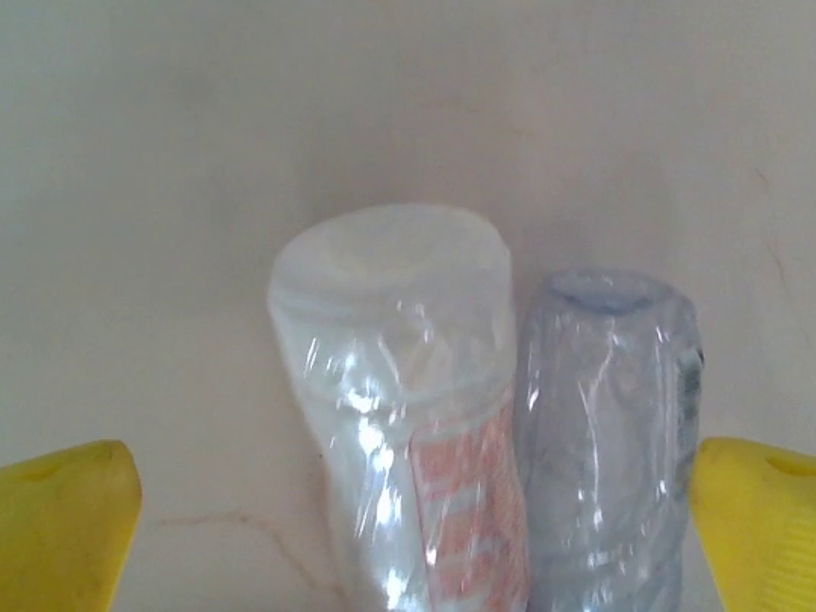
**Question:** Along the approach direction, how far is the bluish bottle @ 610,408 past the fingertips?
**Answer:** 5.7 centimetres

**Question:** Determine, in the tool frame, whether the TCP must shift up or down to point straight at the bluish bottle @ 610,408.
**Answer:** down

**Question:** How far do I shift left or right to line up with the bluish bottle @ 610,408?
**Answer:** 5.4 centimetres right

